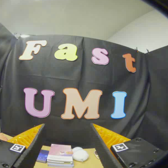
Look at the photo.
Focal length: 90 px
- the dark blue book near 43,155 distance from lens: 379 mm
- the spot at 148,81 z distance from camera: 911 mm
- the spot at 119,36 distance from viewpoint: 1430 mm
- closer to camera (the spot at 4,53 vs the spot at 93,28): the spot at 4,53
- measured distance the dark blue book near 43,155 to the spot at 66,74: 823 mm
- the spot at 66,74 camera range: 843 mm
